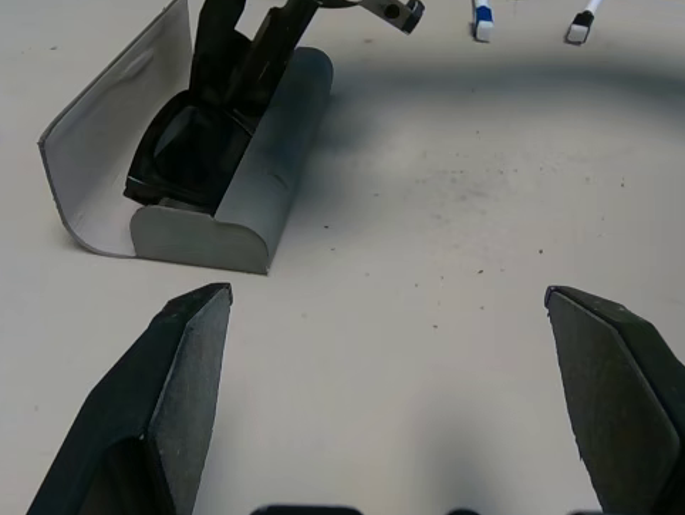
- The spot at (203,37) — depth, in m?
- 0.234 m
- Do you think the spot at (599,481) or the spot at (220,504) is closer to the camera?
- The spot at (599,481)
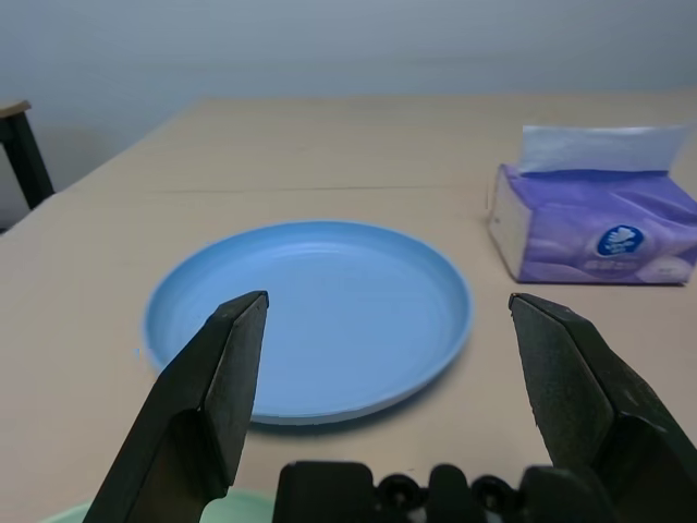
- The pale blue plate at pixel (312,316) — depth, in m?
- 0.266 m
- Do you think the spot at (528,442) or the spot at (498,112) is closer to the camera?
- The spot at (528,442)
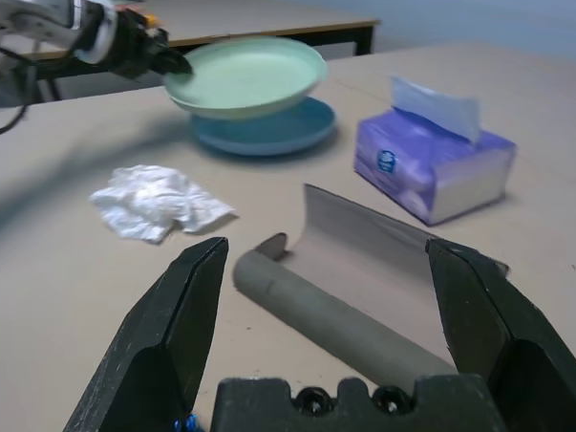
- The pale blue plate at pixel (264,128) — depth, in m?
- 0.498 m
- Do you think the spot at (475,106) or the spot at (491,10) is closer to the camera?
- The spot at (475,106)
